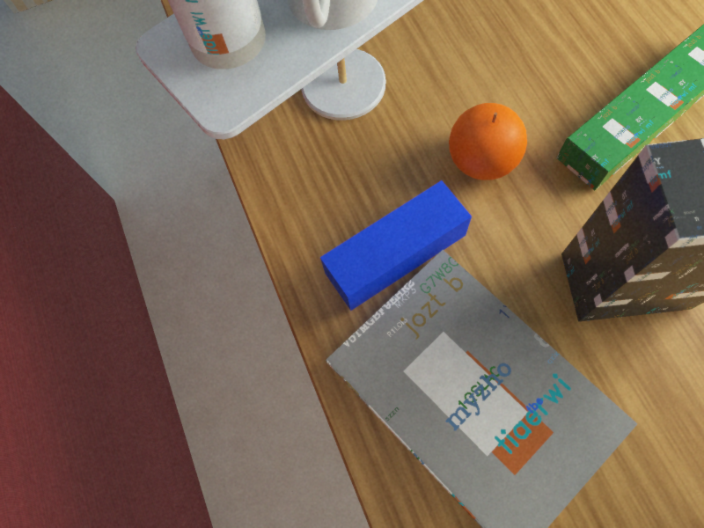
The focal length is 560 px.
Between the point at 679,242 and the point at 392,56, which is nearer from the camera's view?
the point at 679,242

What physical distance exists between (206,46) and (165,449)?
0.71 m

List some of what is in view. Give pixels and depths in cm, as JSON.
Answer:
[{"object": "book", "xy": [480, 399], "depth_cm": 41.2}, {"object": "box", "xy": [643, 238], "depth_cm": 32.4}, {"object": "block", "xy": [396, 245], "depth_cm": 43.3}]

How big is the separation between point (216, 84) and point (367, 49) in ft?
0.68

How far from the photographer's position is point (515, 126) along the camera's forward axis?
1.459 ft

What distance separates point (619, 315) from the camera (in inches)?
17.07

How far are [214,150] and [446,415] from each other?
97.8 centimetres

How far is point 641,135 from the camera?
46.0 cm

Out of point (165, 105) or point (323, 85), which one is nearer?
point (323, 85)

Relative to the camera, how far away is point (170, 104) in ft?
4.23

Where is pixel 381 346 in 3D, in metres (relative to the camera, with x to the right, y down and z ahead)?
(0.023, 0.063, 0.430)

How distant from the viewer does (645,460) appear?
1.321 ft

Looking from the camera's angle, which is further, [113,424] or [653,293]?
[113,424]

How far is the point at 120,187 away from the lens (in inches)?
48.00

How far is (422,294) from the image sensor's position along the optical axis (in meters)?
0.44

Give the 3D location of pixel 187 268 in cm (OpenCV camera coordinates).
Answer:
(-33.4, 1.0, 114.2)

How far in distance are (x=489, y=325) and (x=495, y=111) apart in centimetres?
17.0

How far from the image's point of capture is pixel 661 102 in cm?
47.0
